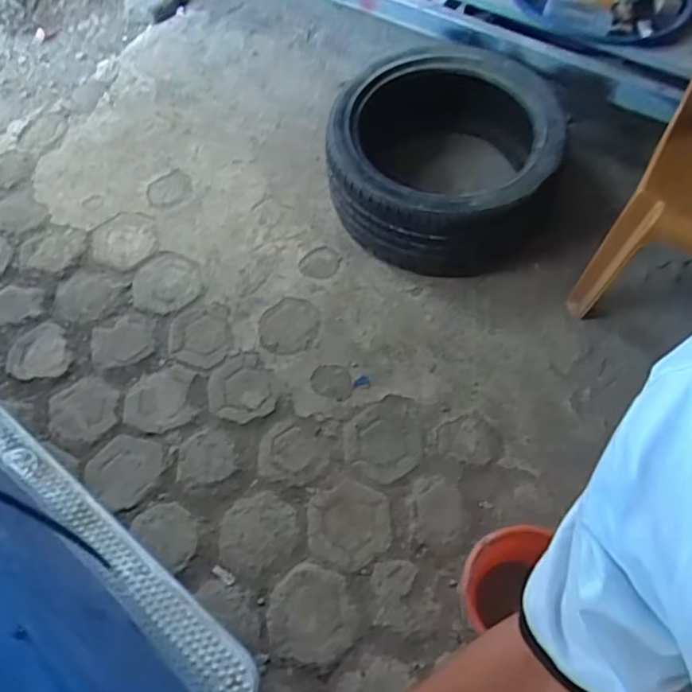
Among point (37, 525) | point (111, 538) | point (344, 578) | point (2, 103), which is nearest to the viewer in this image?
point (37, 525)

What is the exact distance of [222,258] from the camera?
173.4 centimetres

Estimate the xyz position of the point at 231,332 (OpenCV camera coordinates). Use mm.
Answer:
(-297, -34, 1611)

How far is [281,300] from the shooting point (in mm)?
1657

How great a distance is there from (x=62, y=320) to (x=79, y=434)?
356mm

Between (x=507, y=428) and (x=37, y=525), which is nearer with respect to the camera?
(x=37, y=525)

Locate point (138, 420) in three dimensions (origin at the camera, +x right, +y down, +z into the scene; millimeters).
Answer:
(-501, 180, 1508)

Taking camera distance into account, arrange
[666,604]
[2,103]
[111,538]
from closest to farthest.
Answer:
[666,604] < [111,538] < [2,103]

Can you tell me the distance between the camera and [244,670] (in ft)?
3.473

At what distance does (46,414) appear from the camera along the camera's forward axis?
1519mm

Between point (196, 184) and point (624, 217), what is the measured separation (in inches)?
47.52

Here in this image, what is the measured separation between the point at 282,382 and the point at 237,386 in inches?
4.40

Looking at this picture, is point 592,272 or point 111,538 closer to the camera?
point 111,538

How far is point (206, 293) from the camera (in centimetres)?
168.2

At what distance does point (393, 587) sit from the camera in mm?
1319

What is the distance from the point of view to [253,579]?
133.3 cm

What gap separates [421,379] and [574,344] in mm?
412

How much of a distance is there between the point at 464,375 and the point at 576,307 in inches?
13.91

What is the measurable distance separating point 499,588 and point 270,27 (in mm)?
2066

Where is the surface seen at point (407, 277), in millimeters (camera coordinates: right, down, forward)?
(167, -186, 1683)

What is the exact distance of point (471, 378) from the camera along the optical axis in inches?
62.23

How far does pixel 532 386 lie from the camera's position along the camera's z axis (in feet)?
5.135

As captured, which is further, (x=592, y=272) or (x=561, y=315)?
(x=561, y=315)
